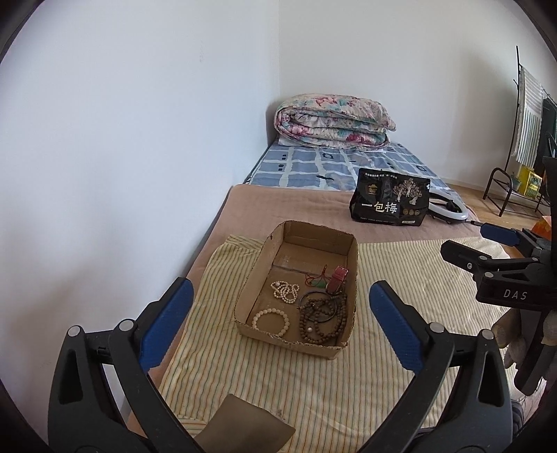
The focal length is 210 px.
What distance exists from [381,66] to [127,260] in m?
1.903

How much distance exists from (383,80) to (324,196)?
1.367 meters

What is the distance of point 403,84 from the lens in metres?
1.271

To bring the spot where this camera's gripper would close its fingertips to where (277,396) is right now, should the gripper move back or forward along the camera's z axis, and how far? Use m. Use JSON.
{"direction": "forward", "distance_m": 0.103}

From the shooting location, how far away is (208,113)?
484 mm

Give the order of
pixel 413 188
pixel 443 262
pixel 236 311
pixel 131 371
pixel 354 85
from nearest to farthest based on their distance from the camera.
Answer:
1. pixel 131 371
2. pixel 236 311
3. pixel 443 262
4. pixel 413 188
5. pixel 354 85

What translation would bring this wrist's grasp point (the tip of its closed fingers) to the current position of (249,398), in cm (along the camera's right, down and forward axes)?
(-4.3, 22.3, 9.7)

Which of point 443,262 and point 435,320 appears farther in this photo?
point 443,262

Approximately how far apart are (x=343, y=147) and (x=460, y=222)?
83.8 cm

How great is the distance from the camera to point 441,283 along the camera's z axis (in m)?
0.377

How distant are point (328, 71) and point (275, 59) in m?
0.425

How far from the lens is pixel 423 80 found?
1.197 metres

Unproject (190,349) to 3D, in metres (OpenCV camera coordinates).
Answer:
(-0.148, 0.216, 0.289)

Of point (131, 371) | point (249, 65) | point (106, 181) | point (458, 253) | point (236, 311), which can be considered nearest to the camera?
point (131, 371)

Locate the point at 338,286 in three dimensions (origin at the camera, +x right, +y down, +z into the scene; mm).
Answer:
(102, 115, 350)

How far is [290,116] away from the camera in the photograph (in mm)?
1177

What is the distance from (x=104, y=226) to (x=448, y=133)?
2.291m

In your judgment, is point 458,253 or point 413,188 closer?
point 458,253

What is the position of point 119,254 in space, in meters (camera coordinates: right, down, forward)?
(-0.238, 0.052, 0.253)

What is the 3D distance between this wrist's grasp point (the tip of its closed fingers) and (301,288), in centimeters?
28.5

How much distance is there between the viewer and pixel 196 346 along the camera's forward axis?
295 millimetres

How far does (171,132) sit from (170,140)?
16 mm

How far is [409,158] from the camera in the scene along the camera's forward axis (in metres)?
1.206

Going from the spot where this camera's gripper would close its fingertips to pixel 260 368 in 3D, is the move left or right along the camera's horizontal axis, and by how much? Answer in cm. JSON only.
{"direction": "left", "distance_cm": 2.8}

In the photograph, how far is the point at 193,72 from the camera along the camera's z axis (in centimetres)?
36.6

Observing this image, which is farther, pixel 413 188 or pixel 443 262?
pixel 413 188

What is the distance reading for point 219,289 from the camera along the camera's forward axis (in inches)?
15.36
